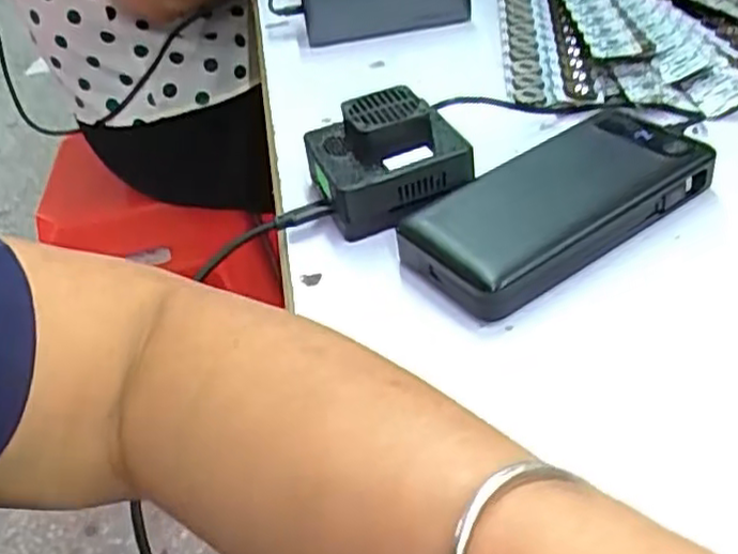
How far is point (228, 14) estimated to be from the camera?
854mm

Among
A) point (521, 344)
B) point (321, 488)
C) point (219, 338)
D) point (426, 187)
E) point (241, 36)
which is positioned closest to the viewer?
point (321, 488)

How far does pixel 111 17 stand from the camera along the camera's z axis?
2.450 feet

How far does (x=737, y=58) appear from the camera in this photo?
0.510m

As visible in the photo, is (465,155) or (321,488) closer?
(321,488)

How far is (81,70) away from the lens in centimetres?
79.5

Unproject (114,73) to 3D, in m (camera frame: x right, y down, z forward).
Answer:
(-0.262, -0.210, 0.796)

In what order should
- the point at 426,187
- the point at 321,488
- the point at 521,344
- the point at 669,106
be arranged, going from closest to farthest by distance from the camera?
1. the point at 321,488
2. the point at 521,344
3. the point at 426,187
4. the point at 669,106

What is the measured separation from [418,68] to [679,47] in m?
0.211

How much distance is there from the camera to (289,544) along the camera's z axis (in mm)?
202

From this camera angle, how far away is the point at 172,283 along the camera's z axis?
0.250m

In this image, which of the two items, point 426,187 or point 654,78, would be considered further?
point 654,78

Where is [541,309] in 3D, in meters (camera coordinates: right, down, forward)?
(0.081, 0.015, 0.361)

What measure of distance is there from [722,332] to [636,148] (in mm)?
120

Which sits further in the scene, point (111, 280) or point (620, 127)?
point (620, 127)

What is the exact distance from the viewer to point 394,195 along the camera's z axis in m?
0.407

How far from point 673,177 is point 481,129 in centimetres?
12.9

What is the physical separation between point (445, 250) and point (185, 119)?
1.914 feet

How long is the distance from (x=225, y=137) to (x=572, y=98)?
504 mm

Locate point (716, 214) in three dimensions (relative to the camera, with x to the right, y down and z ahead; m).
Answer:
(0.176, -0.032, 0.391)

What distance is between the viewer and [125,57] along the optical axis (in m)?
0.786

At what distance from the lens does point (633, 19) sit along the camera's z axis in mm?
558

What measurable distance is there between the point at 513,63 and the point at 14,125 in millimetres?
1934
